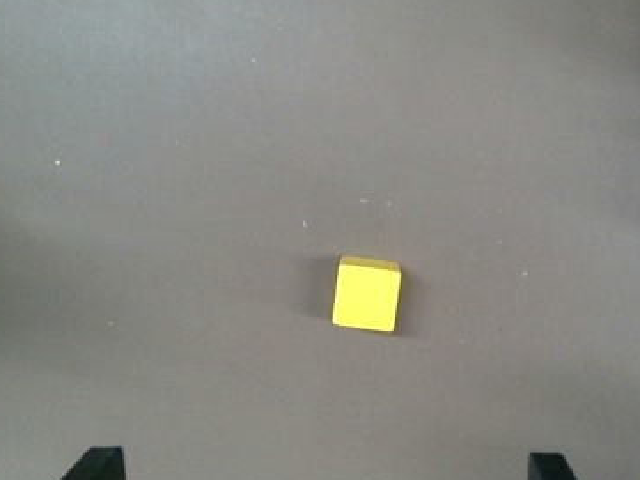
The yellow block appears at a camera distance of 21 in.
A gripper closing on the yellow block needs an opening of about 2 in.
